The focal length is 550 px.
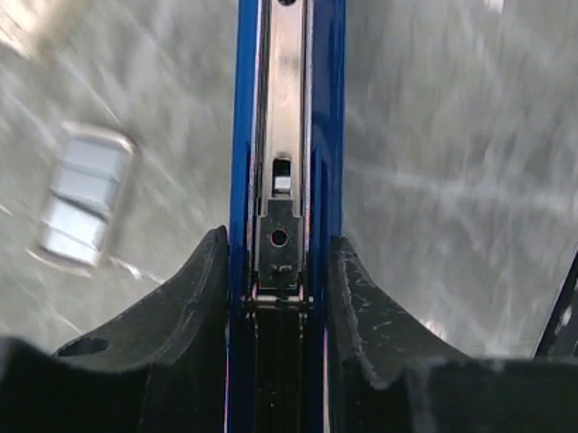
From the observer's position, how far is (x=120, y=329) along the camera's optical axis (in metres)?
0.09

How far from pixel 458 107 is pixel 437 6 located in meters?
0.05

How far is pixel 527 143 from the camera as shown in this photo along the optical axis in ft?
0.76

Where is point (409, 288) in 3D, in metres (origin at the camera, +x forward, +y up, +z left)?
(0.235, -0.030, -0.051)

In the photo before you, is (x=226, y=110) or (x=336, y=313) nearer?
(x=336, y=313)

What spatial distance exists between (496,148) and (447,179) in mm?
25

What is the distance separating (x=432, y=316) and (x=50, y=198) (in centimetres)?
17.6

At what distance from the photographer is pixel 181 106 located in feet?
0.80

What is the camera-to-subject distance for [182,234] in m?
0.24

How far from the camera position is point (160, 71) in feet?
0.81

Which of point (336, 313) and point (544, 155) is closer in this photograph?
point (336, 313)

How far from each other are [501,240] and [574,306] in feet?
0.13

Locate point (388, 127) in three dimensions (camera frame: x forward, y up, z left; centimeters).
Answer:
(23.6, 3.9, -4.3)

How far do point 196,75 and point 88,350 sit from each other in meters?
0.19

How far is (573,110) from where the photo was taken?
228 millimetres

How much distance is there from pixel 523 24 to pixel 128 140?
181 mm

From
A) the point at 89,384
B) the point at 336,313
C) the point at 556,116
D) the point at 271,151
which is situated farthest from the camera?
the point at 556,116

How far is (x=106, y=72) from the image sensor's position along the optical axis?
24.8cm

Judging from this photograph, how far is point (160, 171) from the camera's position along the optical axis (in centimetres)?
24.6

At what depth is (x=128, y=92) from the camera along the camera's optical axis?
0.811 ft

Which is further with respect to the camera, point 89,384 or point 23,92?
point 23,92

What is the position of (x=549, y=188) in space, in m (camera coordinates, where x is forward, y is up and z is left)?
(0.229, 0.012, -0.110)

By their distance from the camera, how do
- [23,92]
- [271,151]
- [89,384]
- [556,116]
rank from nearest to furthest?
[89,384]
[271,151]
[556,116]
[23,92]
